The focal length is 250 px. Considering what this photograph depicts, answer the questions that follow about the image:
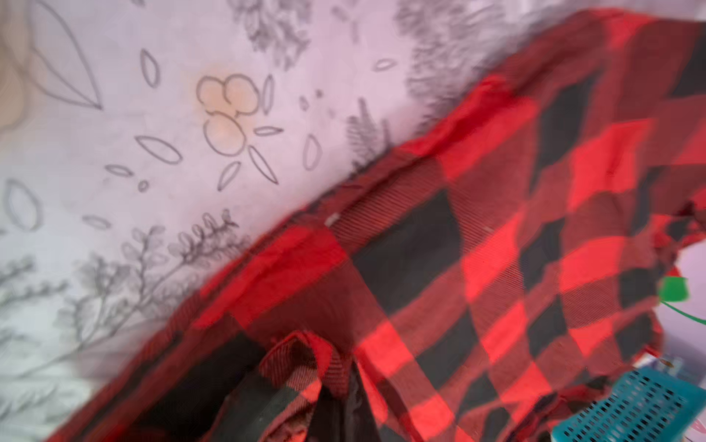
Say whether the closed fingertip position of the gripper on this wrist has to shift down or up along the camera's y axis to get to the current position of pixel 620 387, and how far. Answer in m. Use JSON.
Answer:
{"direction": "down", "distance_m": 0.207}

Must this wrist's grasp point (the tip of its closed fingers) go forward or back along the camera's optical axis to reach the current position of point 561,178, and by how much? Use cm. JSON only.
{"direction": "forward", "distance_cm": 1.9}

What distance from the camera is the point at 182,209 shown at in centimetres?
6.4

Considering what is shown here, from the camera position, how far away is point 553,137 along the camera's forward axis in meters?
0.099

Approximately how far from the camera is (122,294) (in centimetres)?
6.5

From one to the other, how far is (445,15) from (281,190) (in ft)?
0.229

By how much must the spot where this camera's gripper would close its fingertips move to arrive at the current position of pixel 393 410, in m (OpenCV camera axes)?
(0.026, 0.036, 0.032)

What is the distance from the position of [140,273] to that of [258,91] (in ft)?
0.176

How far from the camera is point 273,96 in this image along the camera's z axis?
6.3 cm

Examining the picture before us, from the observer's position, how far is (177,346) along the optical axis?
0.235ft

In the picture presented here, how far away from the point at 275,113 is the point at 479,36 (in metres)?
0.073

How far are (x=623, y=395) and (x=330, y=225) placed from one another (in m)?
0.649

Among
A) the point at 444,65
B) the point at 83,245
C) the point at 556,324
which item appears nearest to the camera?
the point at 83,245

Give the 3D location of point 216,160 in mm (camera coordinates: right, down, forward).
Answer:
(-33, -16, 63)

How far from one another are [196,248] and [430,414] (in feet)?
0.501

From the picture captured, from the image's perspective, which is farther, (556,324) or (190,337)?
(556,324)

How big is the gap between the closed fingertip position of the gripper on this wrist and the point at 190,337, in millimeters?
54

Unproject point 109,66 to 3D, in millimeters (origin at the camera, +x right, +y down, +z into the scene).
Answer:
(-46, -30, 49)

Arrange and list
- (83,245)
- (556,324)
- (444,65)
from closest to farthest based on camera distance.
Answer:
(83,245) → (444,65) → (556,324)

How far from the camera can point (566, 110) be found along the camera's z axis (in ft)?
0.316

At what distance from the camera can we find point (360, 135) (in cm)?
7.7

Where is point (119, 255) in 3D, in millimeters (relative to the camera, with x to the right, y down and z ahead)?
(-56, 6, 61)

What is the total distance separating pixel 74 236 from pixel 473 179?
0.115 meters

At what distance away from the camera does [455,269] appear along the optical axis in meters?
0.103

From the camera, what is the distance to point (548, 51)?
89 mm

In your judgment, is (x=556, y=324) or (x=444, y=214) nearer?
(x=444, y=214)

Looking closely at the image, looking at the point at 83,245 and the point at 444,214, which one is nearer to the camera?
the point at 83,245
